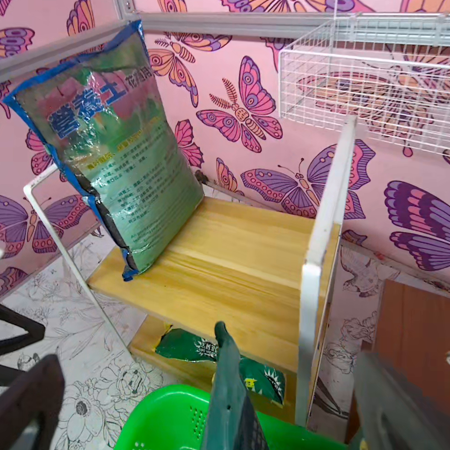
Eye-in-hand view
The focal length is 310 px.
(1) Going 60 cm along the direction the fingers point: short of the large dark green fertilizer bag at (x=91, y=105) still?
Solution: No.
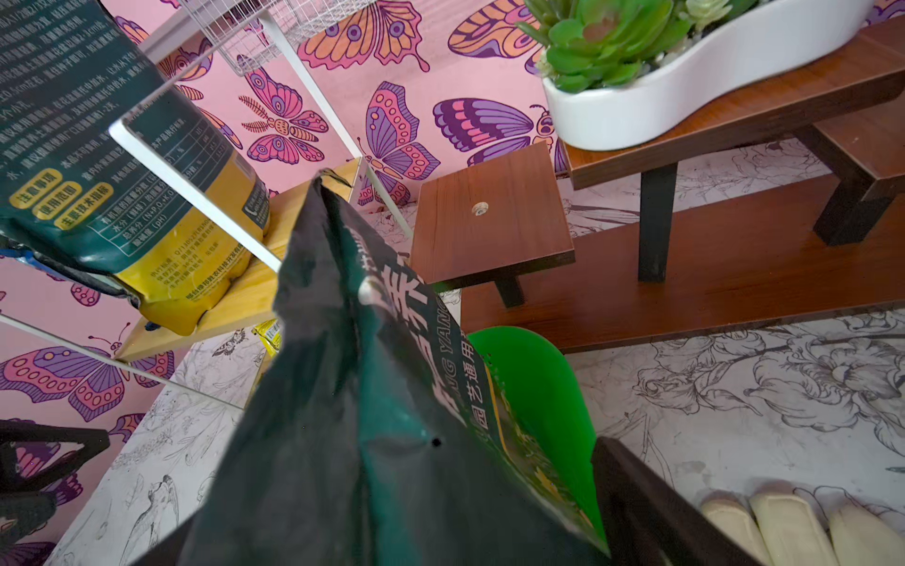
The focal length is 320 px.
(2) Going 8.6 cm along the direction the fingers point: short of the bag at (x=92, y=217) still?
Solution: Yes.
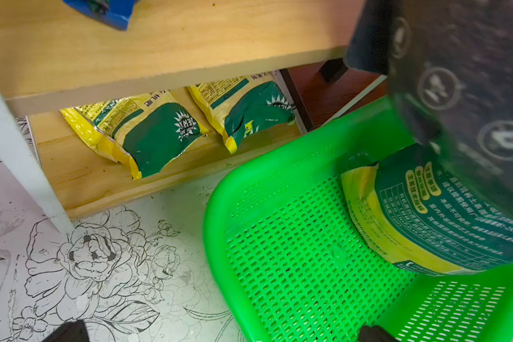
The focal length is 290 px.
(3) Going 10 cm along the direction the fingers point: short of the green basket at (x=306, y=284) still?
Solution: Yes.
